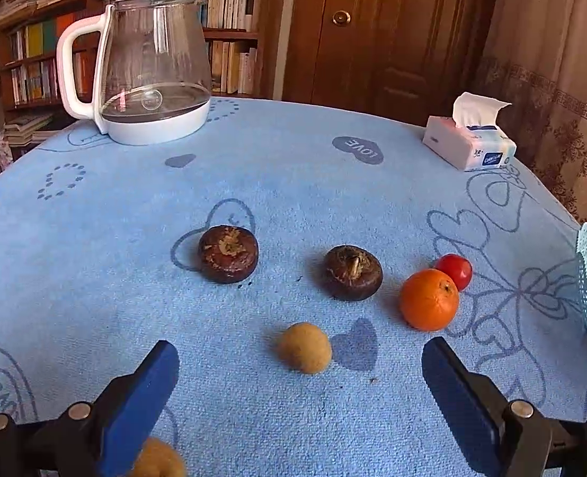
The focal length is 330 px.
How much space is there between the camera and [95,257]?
203 millimetres

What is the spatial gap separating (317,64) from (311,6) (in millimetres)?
266

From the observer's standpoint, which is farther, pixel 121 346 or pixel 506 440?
pixel 121 346

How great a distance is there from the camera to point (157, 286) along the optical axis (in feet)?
0.638

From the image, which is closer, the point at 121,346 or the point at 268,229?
the point at 121,346

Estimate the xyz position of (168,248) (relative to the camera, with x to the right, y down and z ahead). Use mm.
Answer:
(-89, 7, 221)

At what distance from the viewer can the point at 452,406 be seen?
3.12 inches

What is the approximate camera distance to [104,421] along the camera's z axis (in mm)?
61

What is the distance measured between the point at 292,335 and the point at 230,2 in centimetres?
127.3

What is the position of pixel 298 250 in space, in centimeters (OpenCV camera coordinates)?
(0.4, 0.9, 23.7)

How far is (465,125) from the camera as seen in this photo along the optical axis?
397 millimetres

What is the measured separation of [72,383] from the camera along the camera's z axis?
13.3 centimetres

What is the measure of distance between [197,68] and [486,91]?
105.0 centimetres

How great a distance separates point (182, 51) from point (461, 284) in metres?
0.379

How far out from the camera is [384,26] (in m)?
1.099

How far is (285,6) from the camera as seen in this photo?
110.6cm

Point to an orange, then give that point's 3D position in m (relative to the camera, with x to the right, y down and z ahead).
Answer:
(428, 299), at (0.080, 0.036, 0.179)
